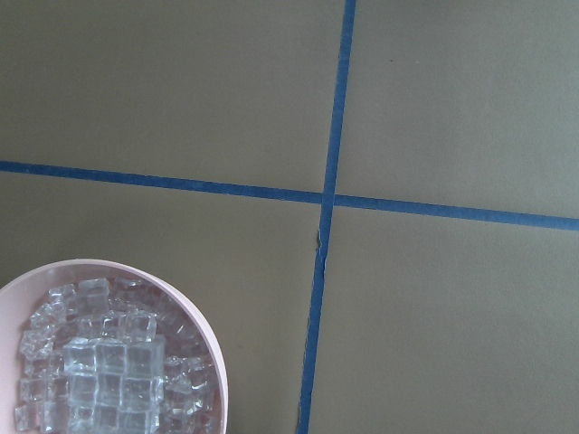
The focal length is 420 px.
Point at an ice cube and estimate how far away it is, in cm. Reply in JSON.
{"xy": [111, 352], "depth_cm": 32.6}
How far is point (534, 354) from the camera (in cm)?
35.7
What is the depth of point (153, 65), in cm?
40.2
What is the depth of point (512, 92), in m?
0.373
